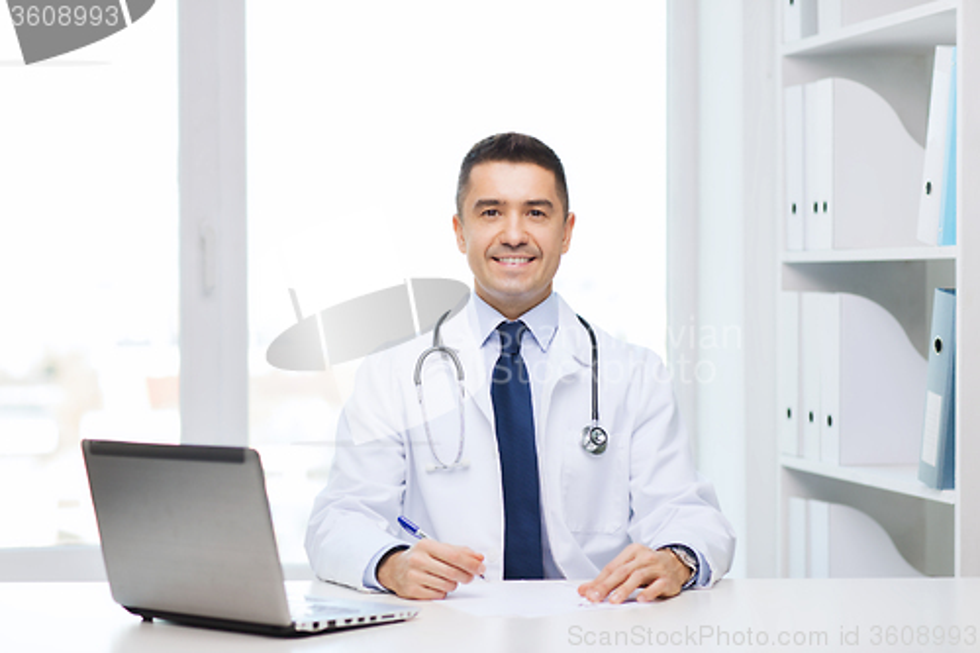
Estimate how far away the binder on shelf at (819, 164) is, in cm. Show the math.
Endpoints: (818, 81), (818, 249)
Real size ≈ 28.1 cm
Apparent size = 249 - 81 = 168 px
Focal length ≈ 2080 px
Depth = focal length * real size / apparent size = 2080 * 28.1 / 168 = 347.9 cm
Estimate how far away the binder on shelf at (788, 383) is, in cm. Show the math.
Endpoints: (789, 291), (788, 455)
Real size ≈ 27.9 cm
Apparent size = sqrt((789 - 788)^2 + (455 - 291)^2) = 164 px
Depth = focal length * real size / apparent size = 2080 * 27.9 / 164 = 353.9 cm
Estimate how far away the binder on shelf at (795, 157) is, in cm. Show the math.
Endpoints: (794, 86), (793, 250)
Real size ≈ 27.9 cm
Apparent size = sqrt((794 - 793)^2 + (250 - 86)^2) = 164 px
Depth = focal length * real size / apparent size = 2080 * 27.9 / 164 = 353.9 cm
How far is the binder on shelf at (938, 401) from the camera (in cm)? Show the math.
Endpoints: (942, 288), (936, 488)
Real size ≈ 30.8 cm
Apparent size = sqrt((942 - 936)^2 + (488 - 288)^2) = 200 px
Depth = focal length * real size / apparent size = 2080 * 30.8 / 200 = 320.3 cm
